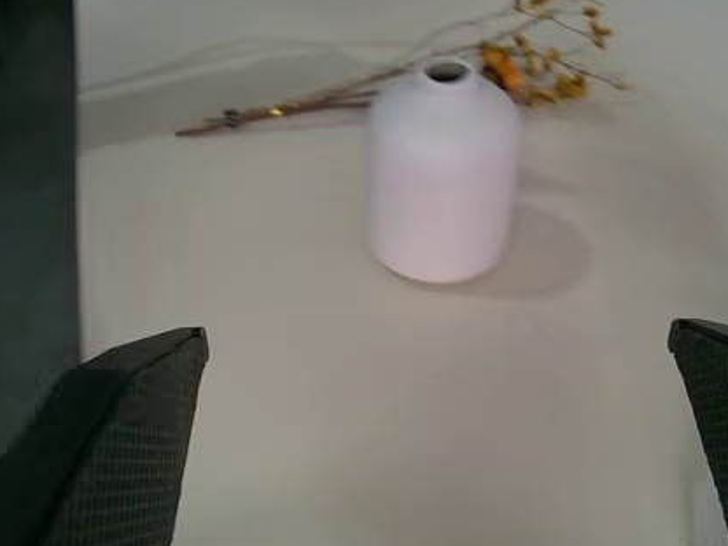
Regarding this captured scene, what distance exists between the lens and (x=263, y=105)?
445 millimetres

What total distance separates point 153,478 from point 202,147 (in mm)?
355

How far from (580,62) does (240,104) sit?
23.3 cm

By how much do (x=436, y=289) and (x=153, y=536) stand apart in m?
0.257

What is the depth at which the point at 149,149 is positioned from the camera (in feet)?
1.359

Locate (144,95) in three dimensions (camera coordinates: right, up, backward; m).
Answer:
(-0.143, 0.116, -0.458)

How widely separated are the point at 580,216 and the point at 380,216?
0.375ft

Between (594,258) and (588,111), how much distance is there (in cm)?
13.4

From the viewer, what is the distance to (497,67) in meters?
0.441

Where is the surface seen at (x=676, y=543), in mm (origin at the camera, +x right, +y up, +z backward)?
(111, -96, -238)

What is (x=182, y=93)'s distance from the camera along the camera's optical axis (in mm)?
459

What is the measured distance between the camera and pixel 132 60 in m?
0.491

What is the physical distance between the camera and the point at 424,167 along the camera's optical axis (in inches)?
11.57

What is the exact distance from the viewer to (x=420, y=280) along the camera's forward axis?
1.093 ft

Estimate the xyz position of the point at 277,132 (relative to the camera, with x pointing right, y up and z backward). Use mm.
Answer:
(-52, 86, -423)

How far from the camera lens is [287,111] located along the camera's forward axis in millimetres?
431

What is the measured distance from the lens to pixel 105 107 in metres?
0.449

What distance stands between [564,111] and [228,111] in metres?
0.209
